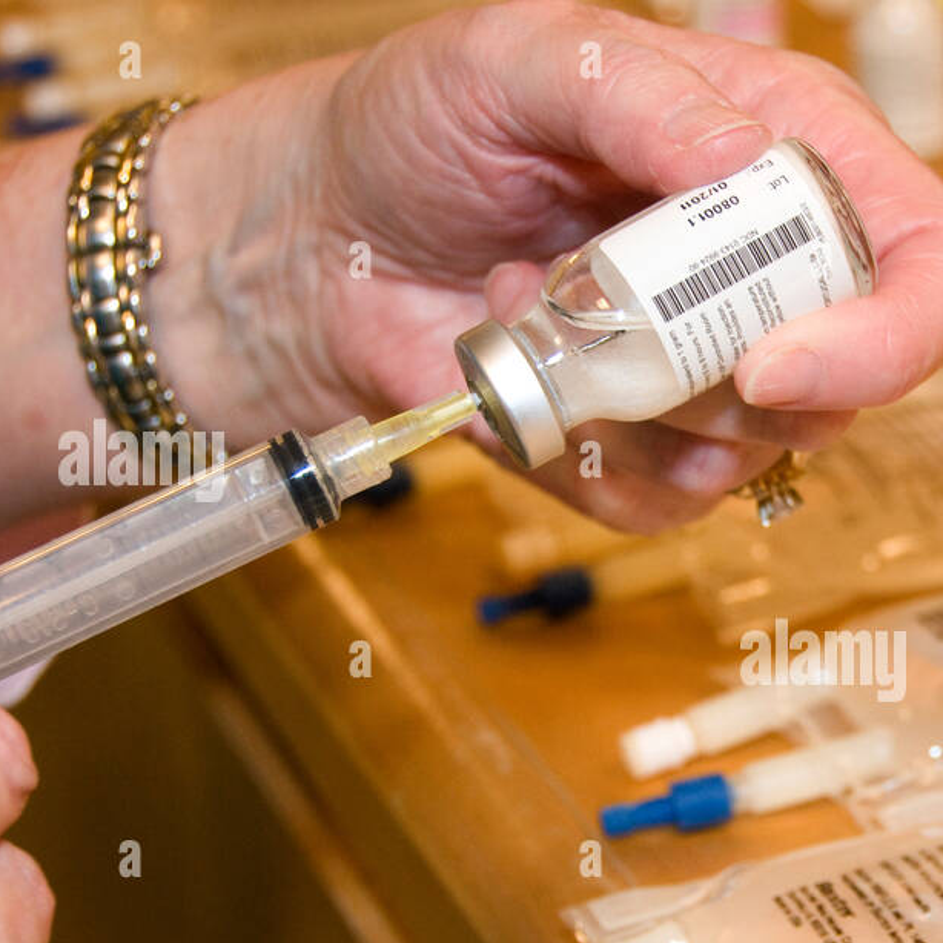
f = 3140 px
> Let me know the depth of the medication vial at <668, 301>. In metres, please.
0.42 m.
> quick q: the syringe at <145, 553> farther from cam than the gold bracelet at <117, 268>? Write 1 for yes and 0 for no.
0
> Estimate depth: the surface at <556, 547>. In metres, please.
0.57 m.
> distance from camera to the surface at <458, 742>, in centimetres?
52 cm.
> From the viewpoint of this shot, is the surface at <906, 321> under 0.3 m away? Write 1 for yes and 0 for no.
0
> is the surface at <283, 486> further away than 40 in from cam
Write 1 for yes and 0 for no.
0
